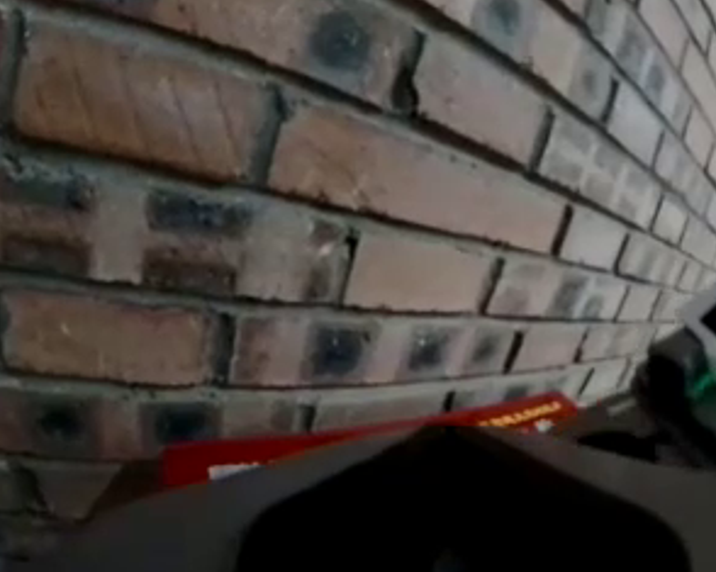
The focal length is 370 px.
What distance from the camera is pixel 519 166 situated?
0.236 m

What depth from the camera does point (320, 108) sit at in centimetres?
17.4

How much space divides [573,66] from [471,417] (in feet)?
0.958

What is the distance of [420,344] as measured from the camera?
0.268 m

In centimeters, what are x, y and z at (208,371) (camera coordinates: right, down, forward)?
(-8.7, 5.0, 21.3)

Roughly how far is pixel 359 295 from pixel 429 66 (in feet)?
0.469

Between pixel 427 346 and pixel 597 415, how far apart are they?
0.137 metres

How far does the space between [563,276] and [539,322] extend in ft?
0.165

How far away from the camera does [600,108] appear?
241 millimetres

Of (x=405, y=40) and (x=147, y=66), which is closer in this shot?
(x=147, y=66)

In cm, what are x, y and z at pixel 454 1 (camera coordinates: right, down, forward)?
(4.9, -16.3, 16.8)

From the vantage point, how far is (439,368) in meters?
0.289

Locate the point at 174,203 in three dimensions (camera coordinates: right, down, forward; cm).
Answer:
(-8.9, -3.7, 16.9)

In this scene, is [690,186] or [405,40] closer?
[405,40]

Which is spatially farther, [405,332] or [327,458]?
[405,332]

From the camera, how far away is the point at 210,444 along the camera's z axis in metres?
0.207

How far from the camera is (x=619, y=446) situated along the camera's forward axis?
13.6cm

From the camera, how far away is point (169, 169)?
16.2 cm

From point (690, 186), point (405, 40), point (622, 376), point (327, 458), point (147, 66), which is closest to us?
point (327, 458)

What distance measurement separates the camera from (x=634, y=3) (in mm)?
207

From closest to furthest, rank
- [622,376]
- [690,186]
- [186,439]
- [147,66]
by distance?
[147,66] < [186,439] < [690,186] < [622,376]

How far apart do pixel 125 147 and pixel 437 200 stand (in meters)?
0.171

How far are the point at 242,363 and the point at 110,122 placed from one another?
0.144 metres
